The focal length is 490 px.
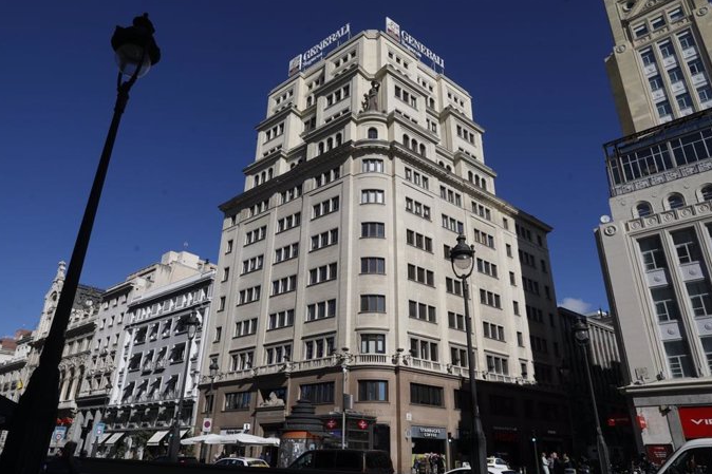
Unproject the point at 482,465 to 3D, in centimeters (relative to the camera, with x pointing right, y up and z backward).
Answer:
(267, -483, -1042)

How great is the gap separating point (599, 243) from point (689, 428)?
49.1ft

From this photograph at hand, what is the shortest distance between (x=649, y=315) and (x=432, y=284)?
16.2 meters

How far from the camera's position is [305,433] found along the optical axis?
22701 mm

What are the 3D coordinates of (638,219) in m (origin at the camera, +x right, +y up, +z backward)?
(21.96, 1.40, -38.34)

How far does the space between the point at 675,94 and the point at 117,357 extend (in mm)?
69540

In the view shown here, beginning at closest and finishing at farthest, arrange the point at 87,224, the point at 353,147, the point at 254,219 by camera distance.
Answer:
the point at 87,224 < the point at 353,147 < the point at 254,219

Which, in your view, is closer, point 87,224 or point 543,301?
point 87,224

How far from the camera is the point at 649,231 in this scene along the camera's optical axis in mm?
37470

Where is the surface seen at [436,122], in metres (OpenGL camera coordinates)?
(9.17, 12.95, -55.90)

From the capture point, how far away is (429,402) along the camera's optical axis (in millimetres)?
37887

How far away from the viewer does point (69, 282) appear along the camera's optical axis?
5786 millimetres

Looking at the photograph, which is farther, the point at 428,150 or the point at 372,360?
the point at 428,150

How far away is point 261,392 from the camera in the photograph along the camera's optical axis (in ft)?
139

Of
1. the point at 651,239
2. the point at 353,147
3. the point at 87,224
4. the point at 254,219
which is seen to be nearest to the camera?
the point at 87,224

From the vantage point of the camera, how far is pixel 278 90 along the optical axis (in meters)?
62.3

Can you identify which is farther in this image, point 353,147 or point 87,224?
point 353,147

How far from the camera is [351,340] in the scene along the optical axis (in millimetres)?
37710

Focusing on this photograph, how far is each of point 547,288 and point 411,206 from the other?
2359 cm

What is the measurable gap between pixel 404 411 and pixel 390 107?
28817 millimetres

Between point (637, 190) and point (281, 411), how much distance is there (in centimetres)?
3368

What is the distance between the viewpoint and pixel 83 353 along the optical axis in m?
69.1

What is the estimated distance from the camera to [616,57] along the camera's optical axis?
5401 cm
